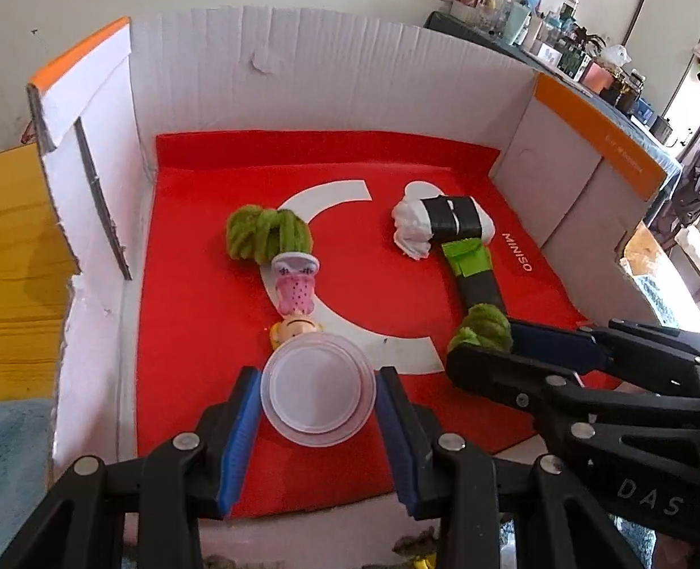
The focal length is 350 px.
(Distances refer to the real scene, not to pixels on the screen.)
Question: Checking: how far is the spot at <349, 540> from the spot at <71, 444>?
Answer: about 85mm

Question: Of the two, the spot at <71, 444> and the spot at <141, 309>, which one is farther back?
Answer: the spot at <141, 309>

Question: Say which is nearer to the lens: the spot at <208, 16> or the spot at <458, 214>.
Answer: the spot at <208, 16>

Question: Give me the depth of the spot at <467, 443>.
Answer: about 77mm

Question: Estimate the camera's range to the spot at <417, 545>.
Answer: about 76mm

Question: Estimate the real-world distance between the spot at <467, 443> and the spot at <417, 545>.
Answer: about 34mm

Question: Could you estimate how far the spot at <349, 540> is from the camera?
Answer: about 81mm

